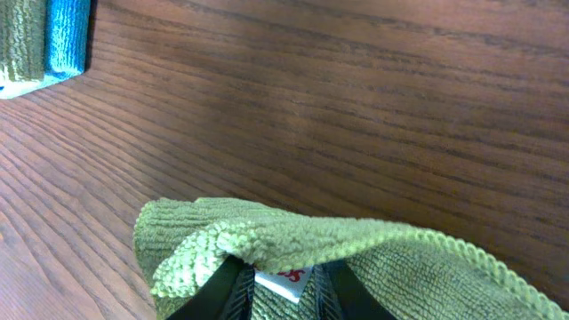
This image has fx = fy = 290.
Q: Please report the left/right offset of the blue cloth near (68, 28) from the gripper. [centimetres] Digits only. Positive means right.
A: -13.5
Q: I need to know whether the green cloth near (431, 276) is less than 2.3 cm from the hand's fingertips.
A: no
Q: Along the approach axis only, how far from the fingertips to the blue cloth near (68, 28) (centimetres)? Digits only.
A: 12.4
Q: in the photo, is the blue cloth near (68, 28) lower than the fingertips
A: no
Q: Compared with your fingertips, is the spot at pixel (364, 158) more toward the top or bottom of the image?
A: top
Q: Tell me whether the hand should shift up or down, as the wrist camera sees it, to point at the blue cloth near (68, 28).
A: up
